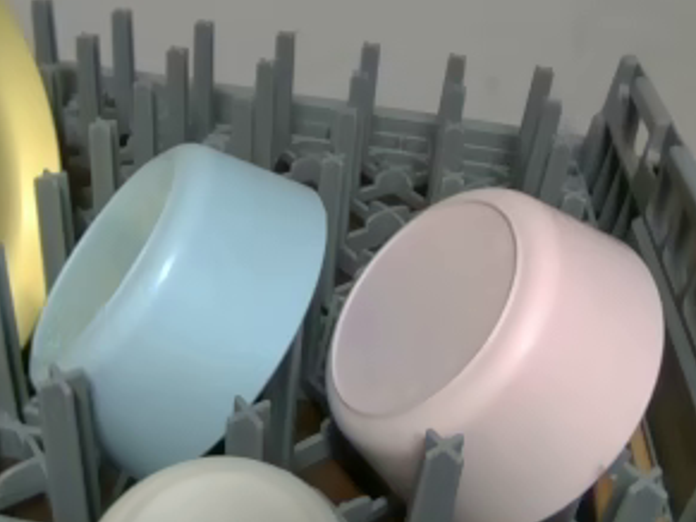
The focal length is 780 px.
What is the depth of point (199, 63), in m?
0.493
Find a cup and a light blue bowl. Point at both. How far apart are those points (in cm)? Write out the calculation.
Cup: at (498, 343), depth ≈ 21.4 cm
Light blue bowl: at (190, 276), depth ≈ 22.4 cm
Difference in the image plane ≈ 8.9 cm
Depth difference = 22.4 − 21.4 = 1.0 cm
Total distance = √(difference in the image plane² + depth difference²) = √(8.9² + 1.0²) = 9.0 cm
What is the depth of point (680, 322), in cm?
31.7
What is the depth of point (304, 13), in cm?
57.5
